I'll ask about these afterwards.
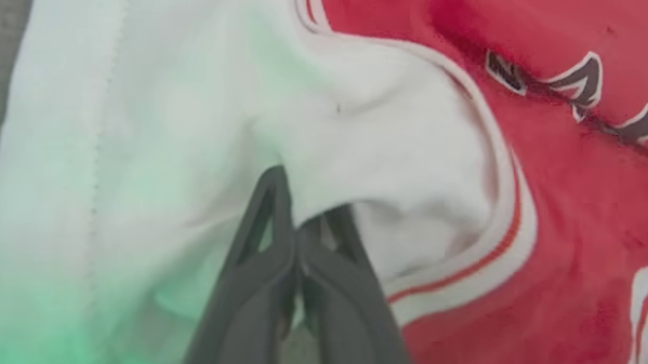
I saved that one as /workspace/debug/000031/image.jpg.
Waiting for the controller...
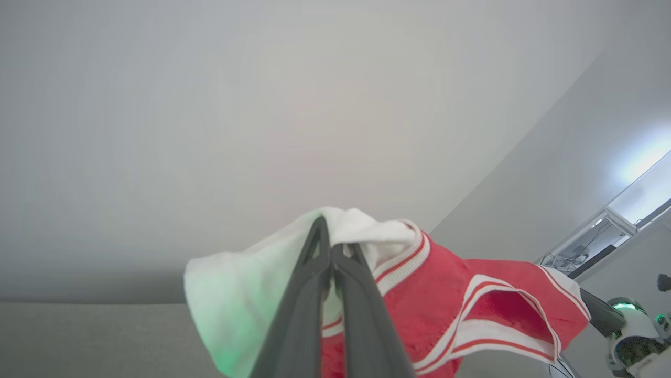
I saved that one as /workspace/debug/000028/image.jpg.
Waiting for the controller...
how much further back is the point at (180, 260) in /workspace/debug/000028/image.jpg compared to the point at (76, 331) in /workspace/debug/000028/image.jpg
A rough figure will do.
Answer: 15 cm
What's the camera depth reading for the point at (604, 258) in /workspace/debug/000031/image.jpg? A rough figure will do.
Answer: 18 cm
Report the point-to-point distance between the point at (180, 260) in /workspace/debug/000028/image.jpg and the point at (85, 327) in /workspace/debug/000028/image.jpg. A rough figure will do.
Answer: 15 cm
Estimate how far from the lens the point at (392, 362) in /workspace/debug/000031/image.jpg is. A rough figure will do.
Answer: 7 cm
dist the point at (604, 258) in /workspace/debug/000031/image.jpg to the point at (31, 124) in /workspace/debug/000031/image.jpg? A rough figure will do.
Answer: 17 cm
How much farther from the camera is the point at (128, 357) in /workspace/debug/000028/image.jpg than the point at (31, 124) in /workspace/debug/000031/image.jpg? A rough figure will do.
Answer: 12 cm
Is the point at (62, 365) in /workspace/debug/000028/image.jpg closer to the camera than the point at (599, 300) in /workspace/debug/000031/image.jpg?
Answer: No
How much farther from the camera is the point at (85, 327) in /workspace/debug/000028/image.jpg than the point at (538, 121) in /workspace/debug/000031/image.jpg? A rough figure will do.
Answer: 4 cm
